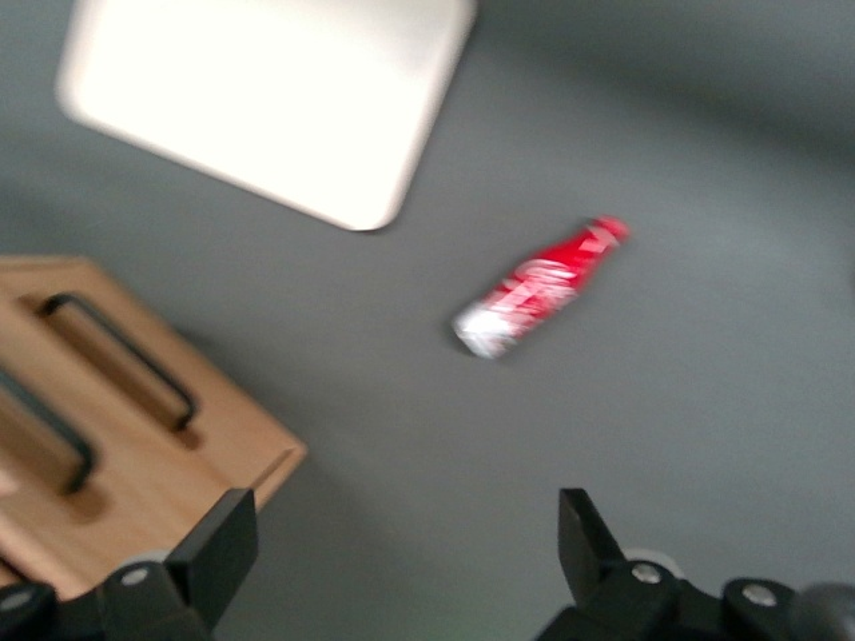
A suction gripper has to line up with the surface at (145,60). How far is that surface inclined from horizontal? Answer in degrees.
0
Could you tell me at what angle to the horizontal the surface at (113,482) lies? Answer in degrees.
86
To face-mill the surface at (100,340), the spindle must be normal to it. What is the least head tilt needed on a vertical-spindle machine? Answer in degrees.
23
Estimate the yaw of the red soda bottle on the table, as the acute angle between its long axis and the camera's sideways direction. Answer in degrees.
39
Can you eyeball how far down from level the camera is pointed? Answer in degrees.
80
